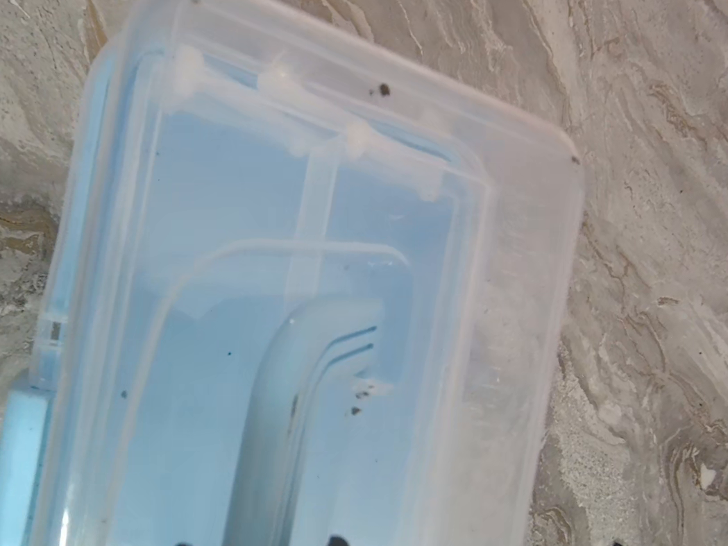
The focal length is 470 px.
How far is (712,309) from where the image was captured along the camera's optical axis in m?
0.444

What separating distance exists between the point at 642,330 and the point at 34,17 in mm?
429

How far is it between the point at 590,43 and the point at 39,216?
360 mm

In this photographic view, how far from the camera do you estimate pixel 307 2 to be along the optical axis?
0.251 m

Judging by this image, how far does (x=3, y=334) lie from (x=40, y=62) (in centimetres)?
11.3

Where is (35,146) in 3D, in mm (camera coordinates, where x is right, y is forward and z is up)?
(-143, 179, 53)

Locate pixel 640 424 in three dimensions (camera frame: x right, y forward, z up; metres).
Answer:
(0.197, 0.400, -0.107)

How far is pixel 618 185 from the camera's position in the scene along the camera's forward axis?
1.257 ft

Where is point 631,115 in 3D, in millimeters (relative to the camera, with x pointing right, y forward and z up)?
(178, 388, 101)

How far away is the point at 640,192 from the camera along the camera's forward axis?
395mm

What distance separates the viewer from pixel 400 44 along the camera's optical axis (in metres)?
0.283

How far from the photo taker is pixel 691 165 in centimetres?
42.5

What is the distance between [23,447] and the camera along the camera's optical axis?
0.363ft

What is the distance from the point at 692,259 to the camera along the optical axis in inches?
16.89

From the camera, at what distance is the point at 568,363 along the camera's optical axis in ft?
1.177

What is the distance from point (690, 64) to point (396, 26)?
10.15 inches
